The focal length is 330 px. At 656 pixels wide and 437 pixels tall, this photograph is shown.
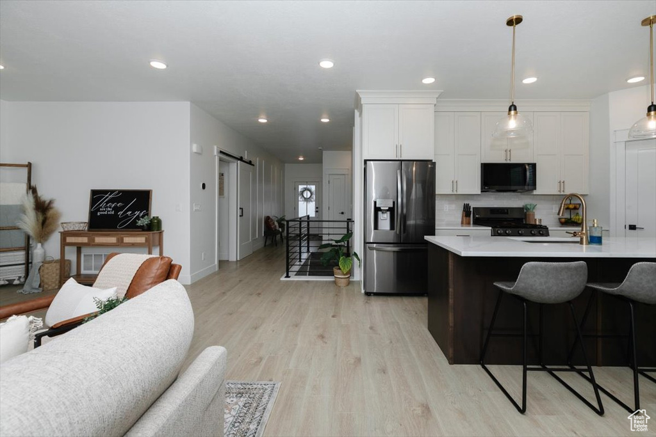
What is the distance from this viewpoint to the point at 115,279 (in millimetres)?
2238

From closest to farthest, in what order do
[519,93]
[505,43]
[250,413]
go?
[250,413], [505,43], [519,93]

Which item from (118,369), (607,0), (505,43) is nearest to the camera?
(118,369)

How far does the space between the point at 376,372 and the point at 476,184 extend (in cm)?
348

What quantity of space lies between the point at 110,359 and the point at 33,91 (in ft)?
17.6

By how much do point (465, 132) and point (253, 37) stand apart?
10.8ft

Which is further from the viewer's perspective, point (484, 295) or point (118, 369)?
point (484, 295)

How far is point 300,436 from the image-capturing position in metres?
1.66

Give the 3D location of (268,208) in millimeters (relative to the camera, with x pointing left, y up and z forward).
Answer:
(1739, 298, 9508)

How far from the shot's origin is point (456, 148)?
4801 millimetres

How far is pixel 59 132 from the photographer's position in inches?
187

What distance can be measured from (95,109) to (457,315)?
542 centimetres

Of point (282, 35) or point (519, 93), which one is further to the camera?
point (519, 93)

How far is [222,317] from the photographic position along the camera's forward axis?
11.1 ft

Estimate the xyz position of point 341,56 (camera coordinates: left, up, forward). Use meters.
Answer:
(-0.13, 1.63, 3.29)

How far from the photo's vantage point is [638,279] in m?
1.85

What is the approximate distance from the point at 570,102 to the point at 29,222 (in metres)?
7.71

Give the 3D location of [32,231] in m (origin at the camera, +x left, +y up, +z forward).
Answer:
(4.04, -0.18, 4.47)

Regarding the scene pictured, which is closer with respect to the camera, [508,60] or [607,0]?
[607,0]

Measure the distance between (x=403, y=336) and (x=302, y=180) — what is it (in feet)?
30.1

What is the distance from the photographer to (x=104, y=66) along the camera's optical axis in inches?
139

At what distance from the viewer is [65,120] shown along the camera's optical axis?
4746mm

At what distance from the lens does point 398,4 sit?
245 centimetres
